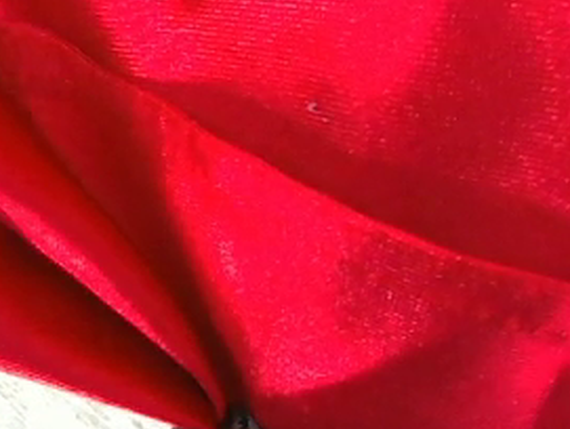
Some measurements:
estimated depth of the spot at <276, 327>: 4.5 inches.
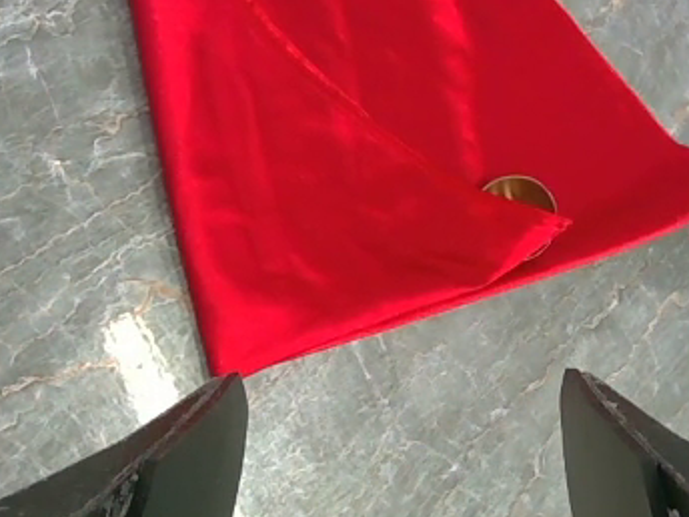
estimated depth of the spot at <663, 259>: 21.2 inches.
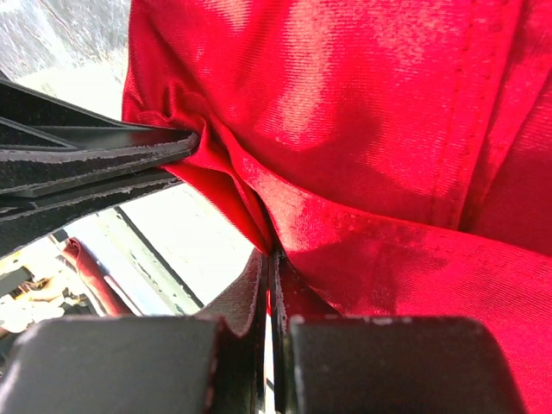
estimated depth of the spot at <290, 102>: 3.6 inches.
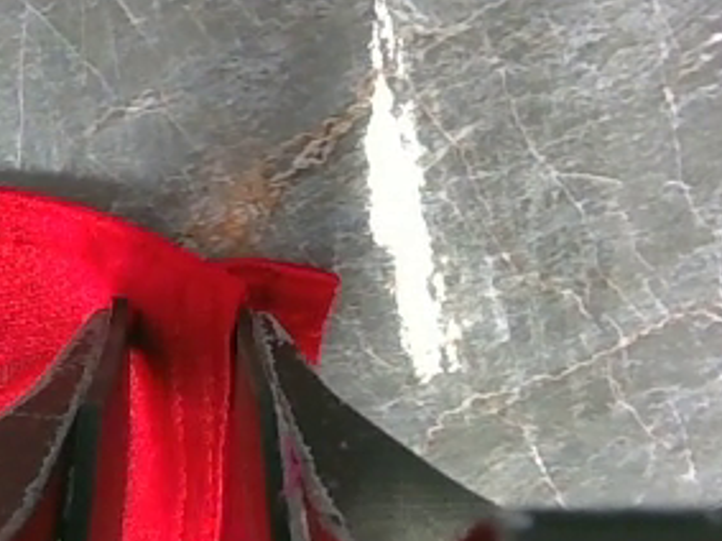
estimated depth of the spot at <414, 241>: 5.9 inches.
